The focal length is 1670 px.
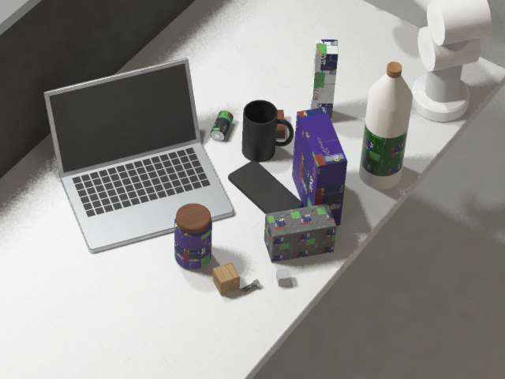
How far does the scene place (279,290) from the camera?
129.12 inches

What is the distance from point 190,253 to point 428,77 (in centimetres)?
68.7

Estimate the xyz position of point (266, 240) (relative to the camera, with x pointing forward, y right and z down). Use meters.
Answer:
(3.340, 0.028, 0.102)

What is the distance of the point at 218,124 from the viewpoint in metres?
3.528

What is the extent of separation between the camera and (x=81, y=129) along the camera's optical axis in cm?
341.8

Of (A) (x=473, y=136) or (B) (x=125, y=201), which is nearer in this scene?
(B) (x=125, y=201)

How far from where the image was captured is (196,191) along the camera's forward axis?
3.428m

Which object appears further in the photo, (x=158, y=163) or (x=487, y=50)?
(x=487, y=50)

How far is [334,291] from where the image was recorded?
431.3 centimetres

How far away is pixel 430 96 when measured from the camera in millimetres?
3591

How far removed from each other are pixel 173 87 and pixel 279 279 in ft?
1.573

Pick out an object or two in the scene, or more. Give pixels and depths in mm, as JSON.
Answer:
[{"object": "phone", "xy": [263, 189], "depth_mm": 3444}, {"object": "bottle", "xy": [386, 129], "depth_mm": 3332}]

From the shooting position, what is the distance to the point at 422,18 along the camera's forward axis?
5.012 m

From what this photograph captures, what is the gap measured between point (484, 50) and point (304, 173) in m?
1.715

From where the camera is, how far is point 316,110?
333.9cm

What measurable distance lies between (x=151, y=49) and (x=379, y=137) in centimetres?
63.7

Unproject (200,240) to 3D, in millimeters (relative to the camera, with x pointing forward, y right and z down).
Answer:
(3237, -102, 99)
